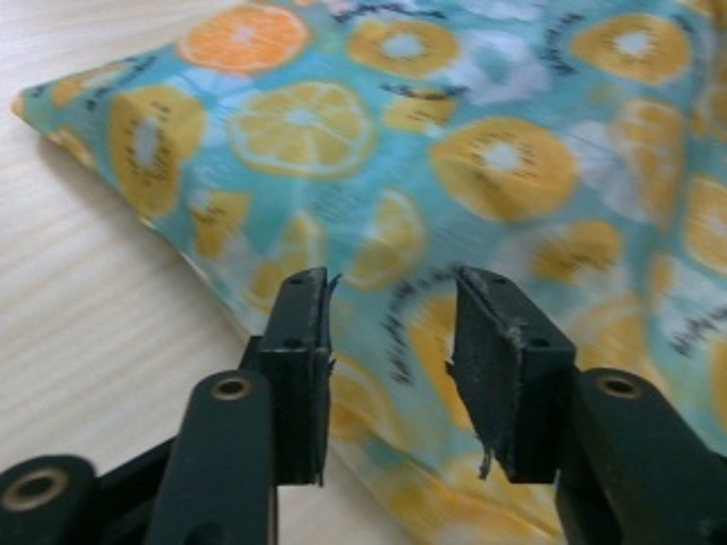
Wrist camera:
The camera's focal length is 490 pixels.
depth order point [600, 344] vs point [26, 153] - farther: point [26, 153]
nearer of point [525, 387] and point [721, 403]: point [525, 387]
distance from camera to point [326, 191] (cm): 15.4
depth of point [571, 255] (cm): 16.4
distance from point [128, 235] to point [26, 153] (cm): 6.8
point [128, 235] depth (from camera) (cm): 19.7
